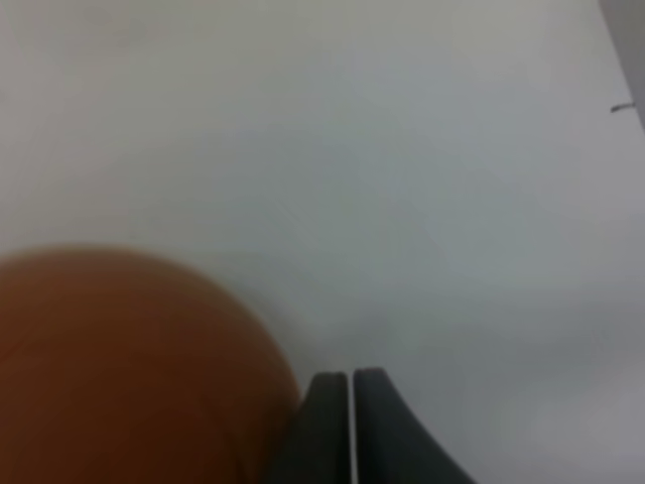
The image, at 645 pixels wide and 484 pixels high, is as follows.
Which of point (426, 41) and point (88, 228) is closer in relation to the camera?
point (88, 228)

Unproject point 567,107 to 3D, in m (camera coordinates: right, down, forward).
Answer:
(0.091, -0.051, 0.233)

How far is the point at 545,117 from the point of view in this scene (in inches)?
9.00

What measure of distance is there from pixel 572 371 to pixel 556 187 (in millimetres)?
65

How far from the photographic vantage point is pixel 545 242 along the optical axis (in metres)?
0.216

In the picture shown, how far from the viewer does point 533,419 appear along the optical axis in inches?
7.86

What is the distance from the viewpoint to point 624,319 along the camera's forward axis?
0.220 m

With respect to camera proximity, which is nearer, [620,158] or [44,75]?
[44,75]

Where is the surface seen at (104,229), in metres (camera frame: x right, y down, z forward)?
(-0.062, -0.004, 0.174)

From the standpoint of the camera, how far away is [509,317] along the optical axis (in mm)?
205

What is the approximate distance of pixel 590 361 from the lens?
212 mm

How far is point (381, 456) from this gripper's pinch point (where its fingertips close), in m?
0.035

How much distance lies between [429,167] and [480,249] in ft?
0.106

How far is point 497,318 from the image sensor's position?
0.666ft

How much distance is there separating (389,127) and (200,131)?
0.063 meters

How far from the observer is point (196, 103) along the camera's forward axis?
0.189 metres

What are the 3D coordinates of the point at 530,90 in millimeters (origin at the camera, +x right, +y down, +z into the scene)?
(76, -57, 229)

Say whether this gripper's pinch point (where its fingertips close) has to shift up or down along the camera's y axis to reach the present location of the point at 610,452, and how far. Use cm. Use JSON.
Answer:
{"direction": "down", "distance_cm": 4.0}

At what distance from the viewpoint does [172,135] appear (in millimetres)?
185

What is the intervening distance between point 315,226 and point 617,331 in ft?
0.376

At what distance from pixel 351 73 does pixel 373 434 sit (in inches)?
5.71

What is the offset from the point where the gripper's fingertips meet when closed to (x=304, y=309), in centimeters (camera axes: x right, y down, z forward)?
(-0.8, -1.0, 6.5)

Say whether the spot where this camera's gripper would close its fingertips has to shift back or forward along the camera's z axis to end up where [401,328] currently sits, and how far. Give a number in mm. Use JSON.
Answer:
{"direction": "forward", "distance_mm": 72}
